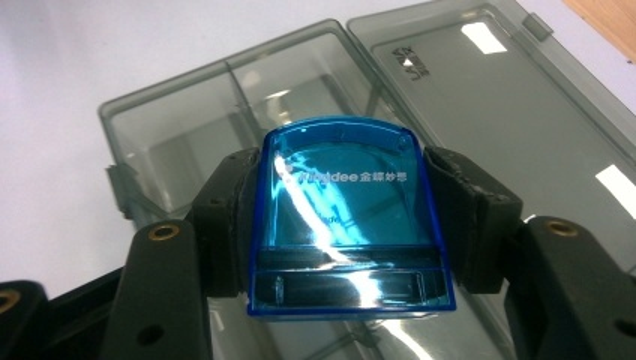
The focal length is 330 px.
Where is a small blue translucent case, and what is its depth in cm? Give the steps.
Position in the image: (350, 261)
Edges: (351, 117), (351, 317)
Span in the image = 317 - 117 = 200 px
Actual span ≈ 5.3 cm
Depth = focal length * actual span / span in the image = 330 * 5.3 / 200 = 8.7 cm
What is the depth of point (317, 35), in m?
0.18
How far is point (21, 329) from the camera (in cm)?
5.1
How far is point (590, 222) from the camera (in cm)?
17.4
